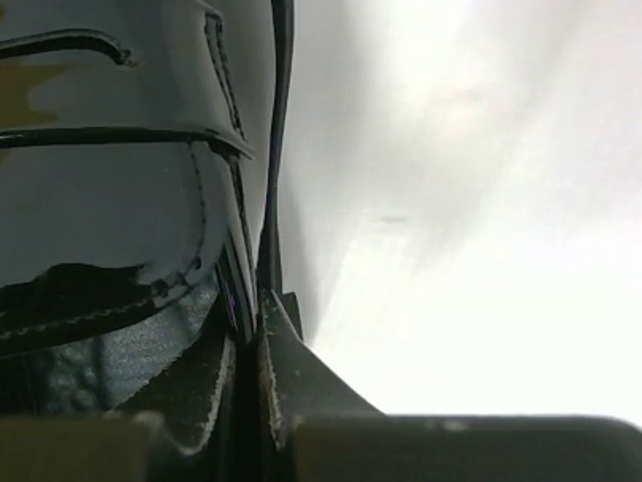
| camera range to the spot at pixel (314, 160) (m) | 0.21 |
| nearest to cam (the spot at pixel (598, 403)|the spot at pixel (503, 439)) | spot at pixel (503, 439) |
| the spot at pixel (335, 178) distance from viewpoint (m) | 0.21 |
